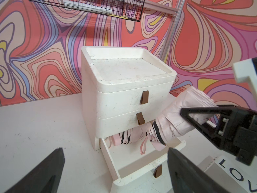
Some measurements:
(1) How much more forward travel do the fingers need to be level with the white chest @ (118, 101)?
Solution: Something like 17.1 cm.
